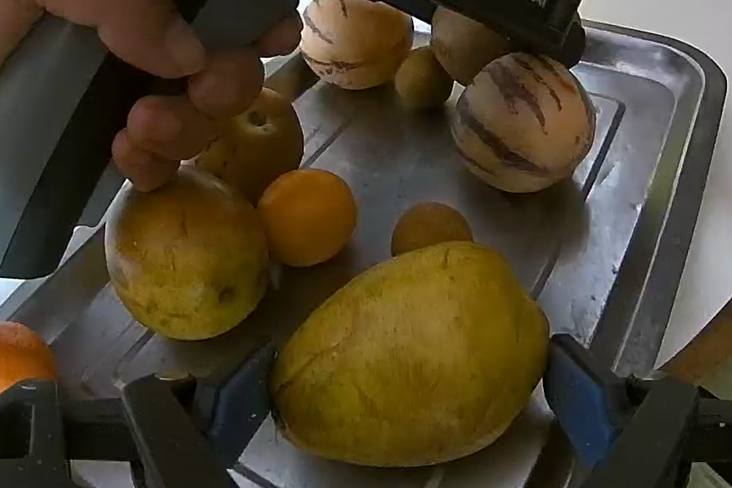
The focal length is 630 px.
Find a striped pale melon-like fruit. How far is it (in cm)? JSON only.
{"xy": [522, 128], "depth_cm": 20.1}
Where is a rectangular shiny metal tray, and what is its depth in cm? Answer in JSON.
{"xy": [596, 249], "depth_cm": 20.9}
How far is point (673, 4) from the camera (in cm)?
34.8
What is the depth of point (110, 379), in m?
0.19
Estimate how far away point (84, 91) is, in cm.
14.0
